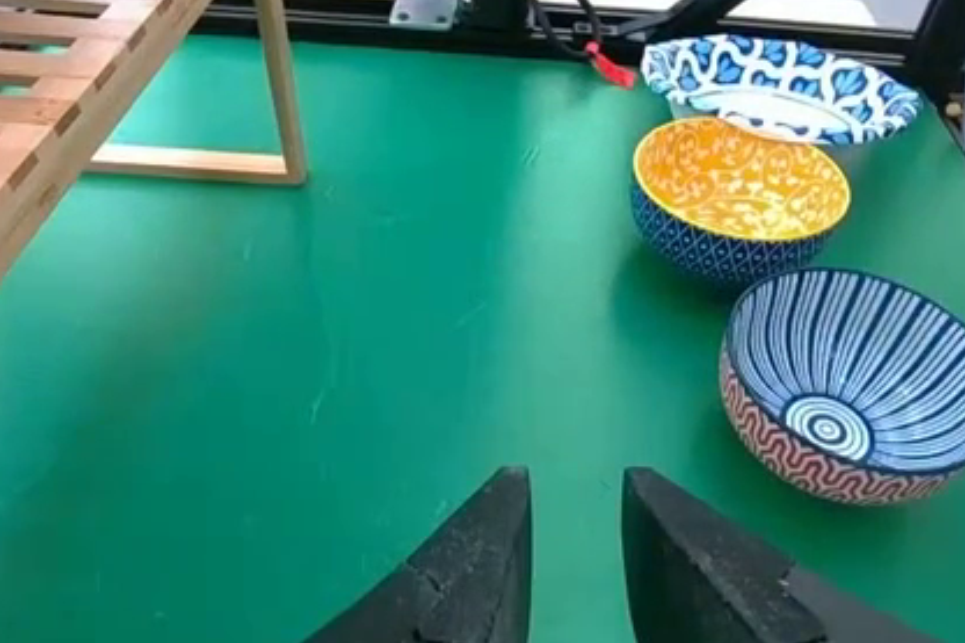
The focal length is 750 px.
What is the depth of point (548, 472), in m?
0.345
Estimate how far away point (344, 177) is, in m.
0.488
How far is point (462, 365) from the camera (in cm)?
38.5
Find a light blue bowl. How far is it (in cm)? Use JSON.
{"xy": [789, 91], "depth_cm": 57.6}
